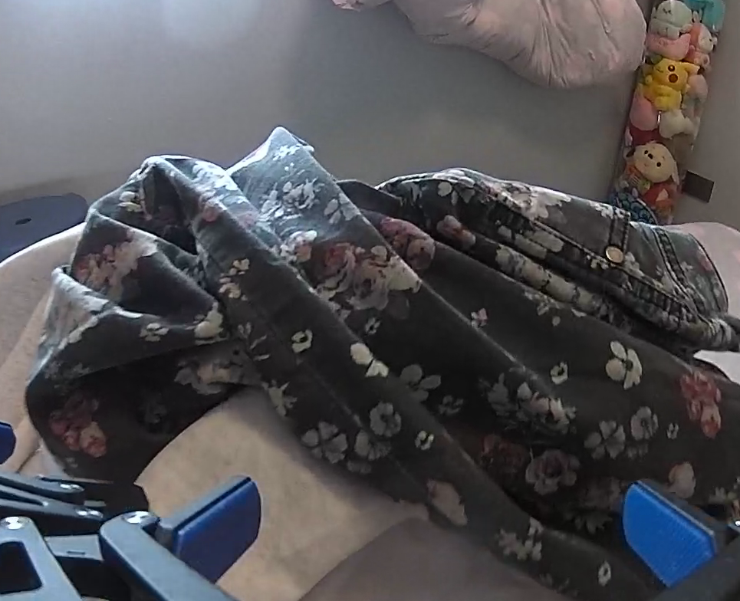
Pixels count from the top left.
Q1. how far between the spot at pixel (429, 224) and the spot at pixel (242, 254)
Report lengths in inches.
A1. 3.0

Q2. Give a pixel on a dark floral garment, and its distance along the optical axis in inches.
A2. (425, 352), 7.8 in

Q3. please estimate depth for the spot at pixel (715, 40)
Report lengths in inches.
A3. 58.8

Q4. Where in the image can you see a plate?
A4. No plate in view

